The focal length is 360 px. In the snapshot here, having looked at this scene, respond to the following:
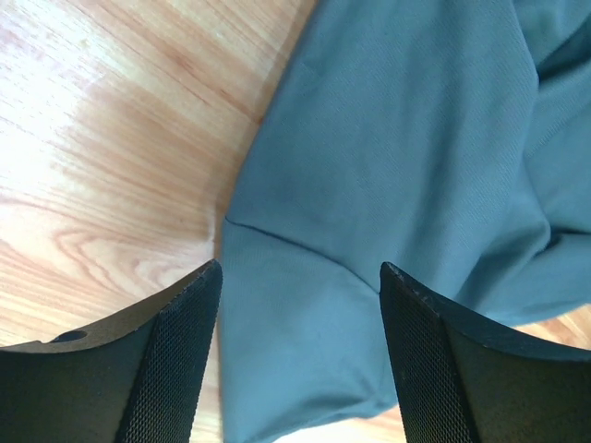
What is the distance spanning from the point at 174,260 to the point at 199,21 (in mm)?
97

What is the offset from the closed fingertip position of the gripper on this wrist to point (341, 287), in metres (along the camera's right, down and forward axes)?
(0.023, 0.015, 0.052)

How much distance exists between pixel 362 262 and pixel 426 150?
2.66 inches

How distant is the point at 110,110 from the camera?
12.7 centimetres

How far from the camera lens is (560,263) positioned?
235 millimetres

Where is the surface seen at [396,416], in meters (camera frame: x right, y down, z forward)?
(0.076, 0.154, 0.286)

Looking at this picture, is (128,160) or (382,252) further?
(382,252)

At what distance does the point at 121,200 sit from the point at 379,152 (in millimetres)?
116

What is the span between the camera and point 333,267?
19.4 centimetres

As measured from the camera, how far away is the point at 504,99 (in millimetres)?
163

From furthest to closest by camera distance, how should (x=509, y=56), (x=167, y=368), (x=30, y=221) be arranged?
(x=509, y=56) > (x=30, y=221) > (x=167, y=368)

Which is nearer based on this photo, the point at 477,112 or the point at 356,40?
the point at 356,40

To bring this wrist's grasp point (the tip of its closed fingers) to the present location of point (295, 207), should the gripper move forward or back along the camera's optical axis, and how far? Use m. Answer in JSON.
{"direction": "forward", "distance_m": 0.019}

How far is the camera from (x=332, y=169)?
167mm

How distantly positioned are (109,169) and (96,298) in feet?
0.192

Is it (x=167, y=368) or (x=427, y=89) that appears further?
(x=427, y=89)

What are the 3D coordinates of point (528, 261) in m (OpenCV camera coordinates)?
(0.141, 0.023, 0.222)

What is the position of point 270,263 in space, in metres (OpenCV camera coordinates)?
(-0.016, 0.019, 0.178)

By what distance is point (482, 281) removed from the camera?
0.222 metres

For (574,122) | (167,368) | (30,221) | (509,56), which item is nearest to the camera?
(167,368)

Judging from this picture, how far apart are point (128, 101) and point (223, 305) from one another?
0.102 m

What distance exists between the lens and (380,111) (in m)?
0.165

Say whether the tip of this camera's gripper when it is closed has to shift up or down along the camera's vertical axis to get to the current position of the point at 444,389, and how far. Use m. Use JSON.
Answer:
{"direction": "down", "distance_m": 0.017}

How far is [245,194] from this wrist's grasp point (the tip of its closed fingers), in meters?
0.041

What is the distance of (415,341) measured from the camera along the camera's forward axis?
101mm

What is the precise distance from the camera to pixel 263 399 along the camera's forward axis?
21.6 centimetres

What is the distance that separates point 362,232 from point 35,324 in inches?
6.08
